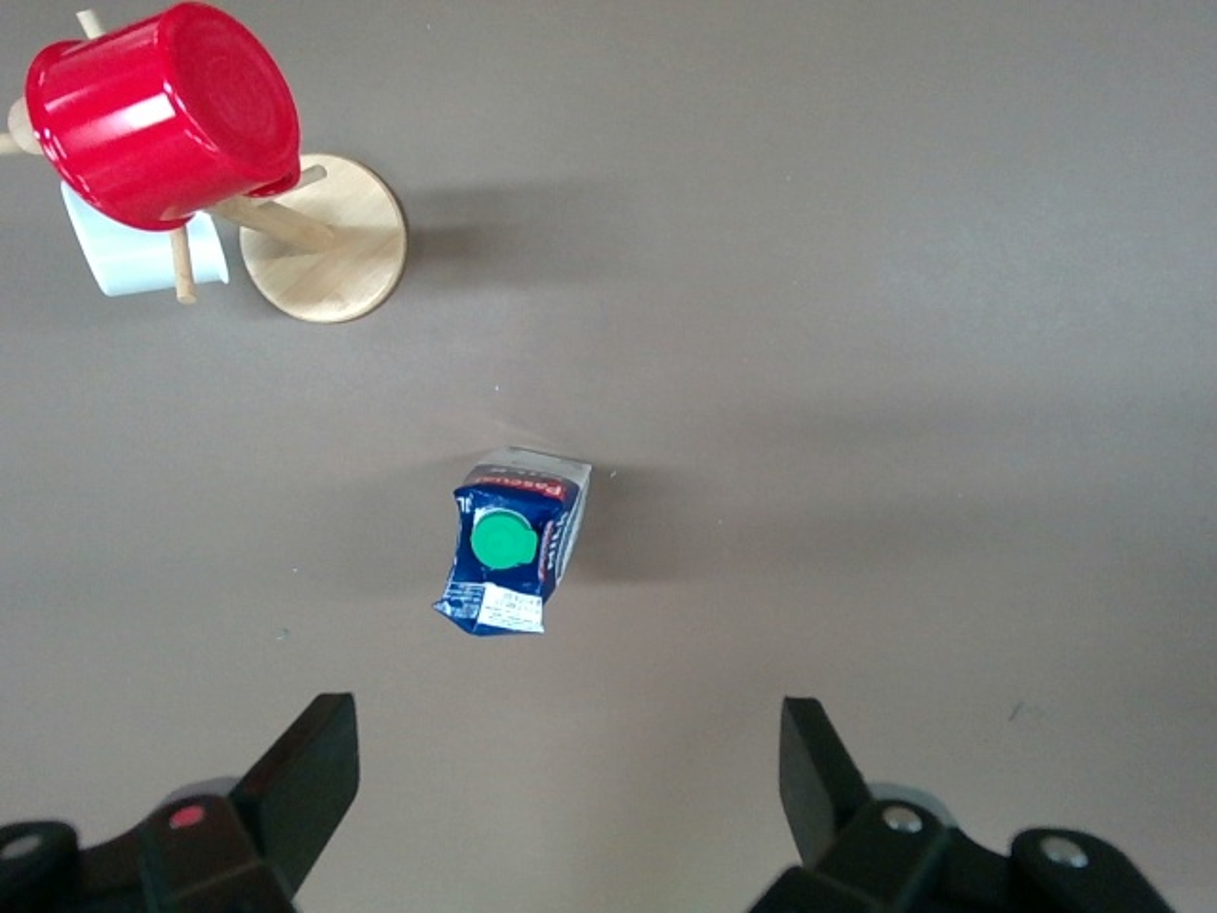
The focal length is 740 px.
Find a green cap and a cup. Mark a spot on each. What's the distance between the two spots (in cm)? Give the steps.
Green cap: pixel (504, 541), depth ≈ 40.3 cm
Cup: pixel (128, 257), depth ≈ 39.9 cm
Gap across the image ≈ 25.7 cm
Depth gap = 40.3 - 39.9 = 0.4 cm
Total distance = sqrt(gap across the image^2 + depth gap^2) = sqrt(25.7^2 + 0.4^2) = 25.7 cm
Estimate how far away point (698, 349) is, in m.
0.580
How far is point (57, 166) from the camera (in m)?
0.285
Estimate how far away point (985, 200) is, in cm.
56.3
